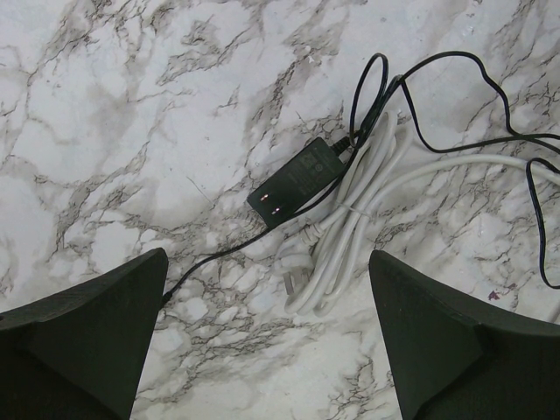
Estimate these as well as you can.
- What's the camera depth reading for point x=437, y=105? Use metres. Reply in plain English.
- Along the camera's viewing axis, point x=437, y=105 is 0.283 meters out.
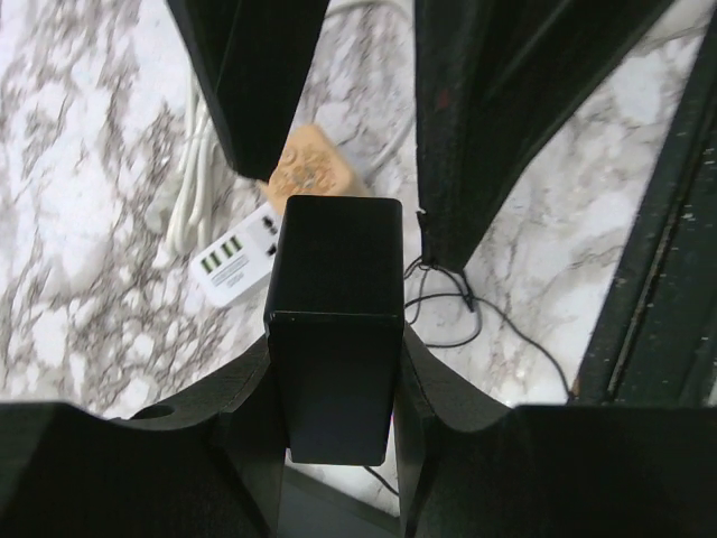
- What's the camera depth reading for point x=355, y=150? Use metres. Reply in plain English.
- Along the camera's viewing axis, point x=355, y=150 is 0.377 meters out.
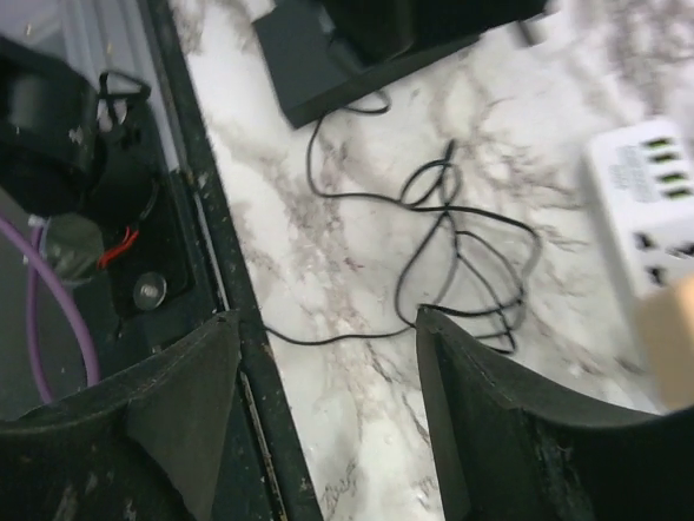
- What's the camera depth reading for point x=182, y=330? Use metres. Reply in plain English.
- Along the camera's viewing axis, point x=182, y=330 is 0.351 meters out.
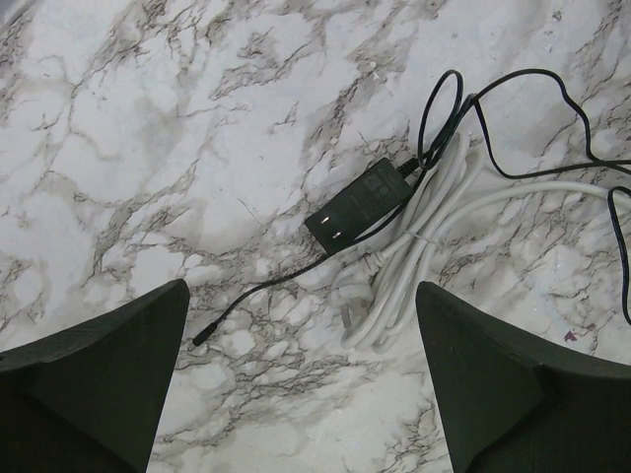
- What's the camera depth reading for point x=341, y=90? Use metres. Reply in plain English.
- Along the camera's viewing axis, point x=341, y=90 is 0.308 meters out.
